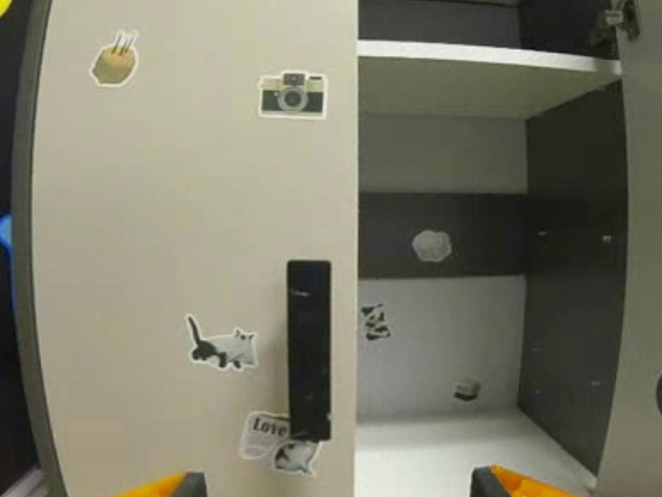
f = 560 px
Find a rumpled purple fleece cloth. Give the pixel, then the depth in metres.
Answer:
can't see any rumpled purple fleece cloth
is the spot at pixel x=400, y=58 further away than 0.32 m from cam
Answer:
yes
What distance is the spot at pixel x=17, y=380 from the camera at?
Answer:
0.780 m
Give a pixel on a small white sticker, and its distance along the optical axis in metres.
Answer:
x=267, y=432, 0.405 m
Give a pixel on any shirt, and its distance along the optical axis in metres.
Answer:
not found
